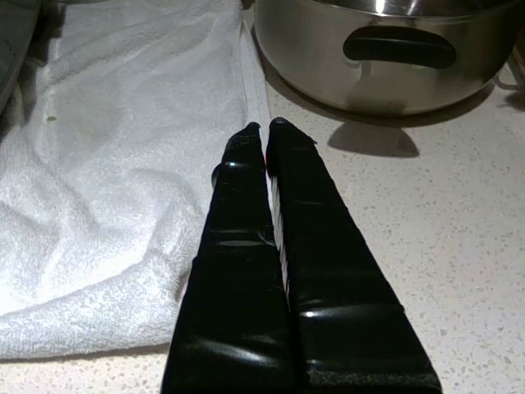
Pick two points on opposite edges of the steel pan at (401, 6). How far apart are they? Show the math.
True size ≈ 21.8 cm
Edge pixels: (255, 6), (524, 6)
Size in pixels = 524 - 255 = 269 px
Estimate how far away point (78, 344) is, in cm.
30.7
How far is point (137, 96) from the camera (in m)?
0.49
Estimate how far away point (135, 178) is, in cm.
41.6
